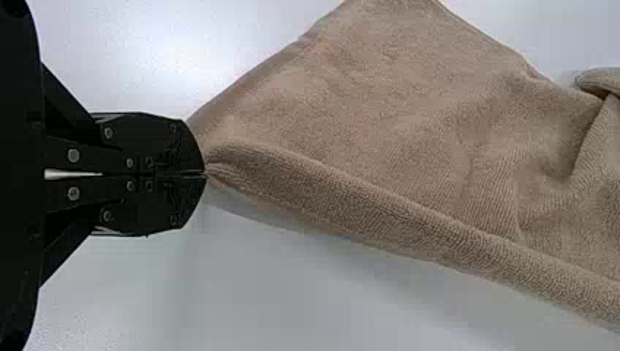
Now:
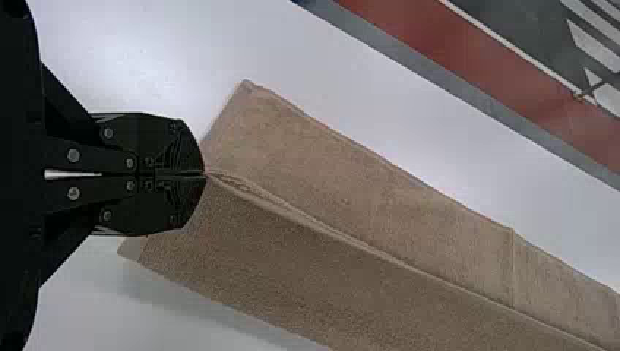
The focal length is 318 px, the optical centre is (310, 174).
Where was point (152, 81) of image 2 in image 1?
out of view
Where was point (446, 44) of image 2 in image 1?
out of view
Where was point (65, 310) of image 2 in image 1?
[100, 96]
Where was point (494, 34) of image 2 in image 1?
out of view
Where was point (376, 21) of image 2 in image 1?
out of view
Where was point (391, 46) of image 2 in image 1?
out of view
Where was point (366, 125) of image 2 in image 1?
out of view
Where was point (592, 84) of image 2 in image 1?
out of view
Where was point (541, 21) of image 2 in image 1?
out of view
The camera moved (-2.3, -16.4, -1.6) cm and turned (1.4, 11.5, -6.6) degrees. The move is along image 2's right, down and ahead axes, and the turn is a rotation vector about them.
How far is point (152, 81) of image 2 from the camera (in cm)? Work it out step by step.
Match in image 1: out of view, so can't triangulate
Estimated depth ≈ 31.1 cm
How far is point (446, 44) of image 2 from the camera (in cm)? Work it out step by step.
Match in image 1: out of view, so can't triangulate
Estimated depth ≈ 230.6 cm
